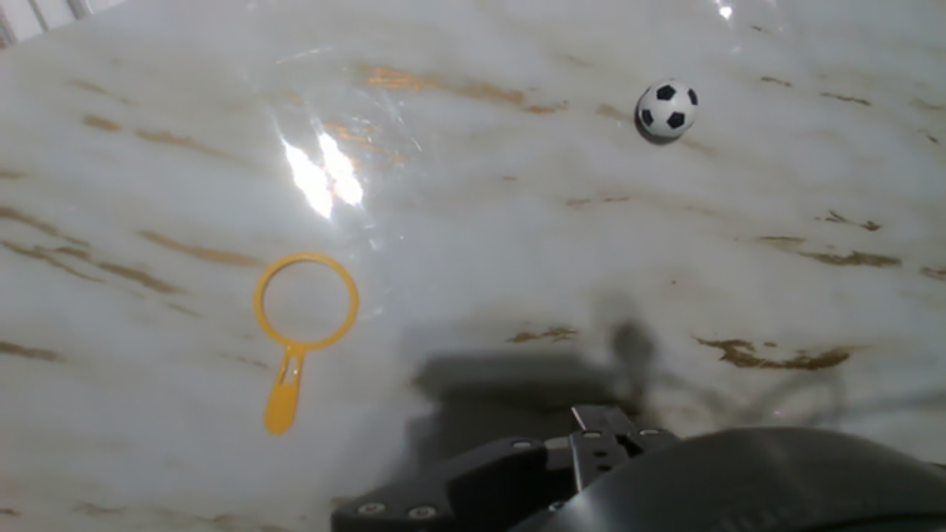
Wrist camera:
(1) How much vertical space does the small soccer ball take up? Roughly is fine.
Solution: About 3 cm
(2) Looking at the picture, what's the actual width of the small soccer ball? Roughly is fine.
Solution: About 4 cm
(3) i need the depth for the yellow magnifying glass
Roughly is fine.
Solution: About 41 cm
